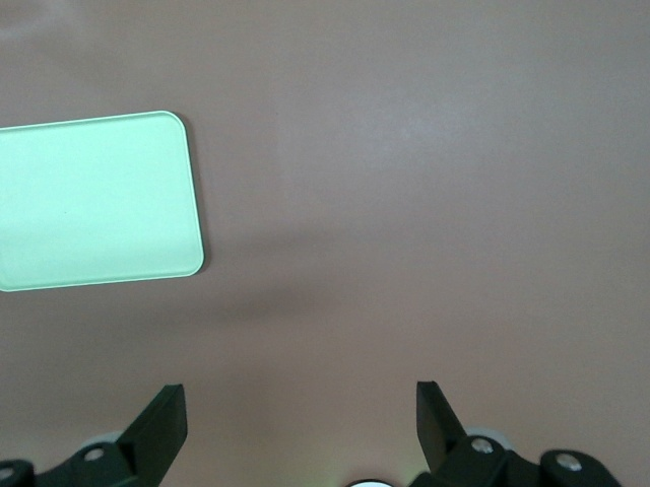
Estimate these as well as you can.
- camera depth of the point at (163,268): 25.8 in
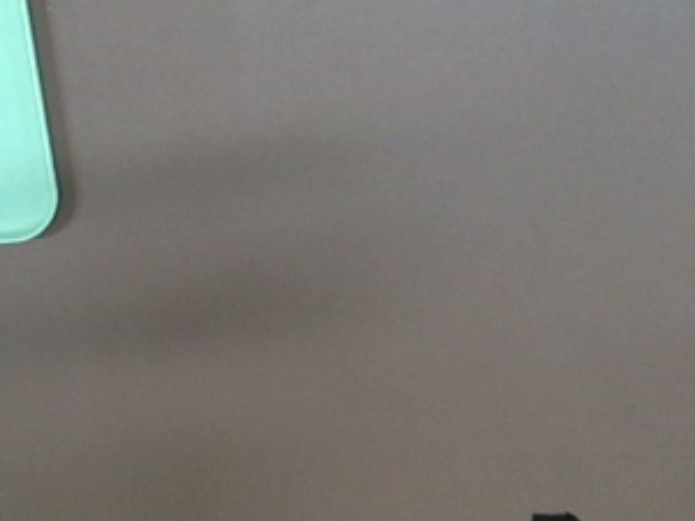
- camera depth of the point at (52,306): 26.2 in
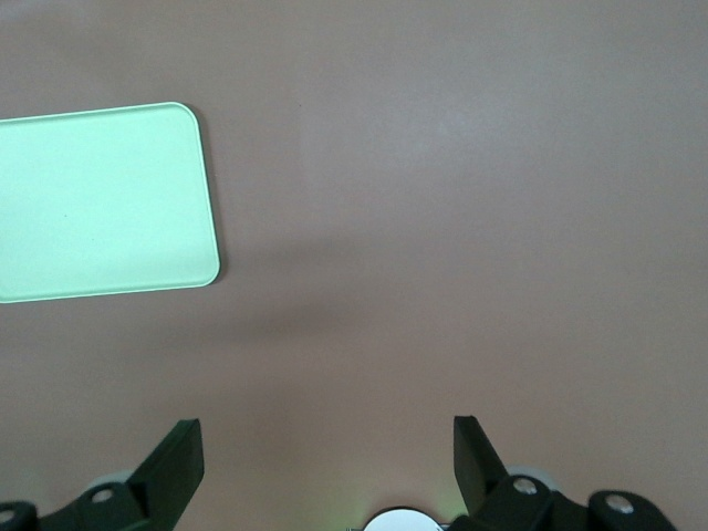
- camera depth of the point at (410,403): 26.8 in
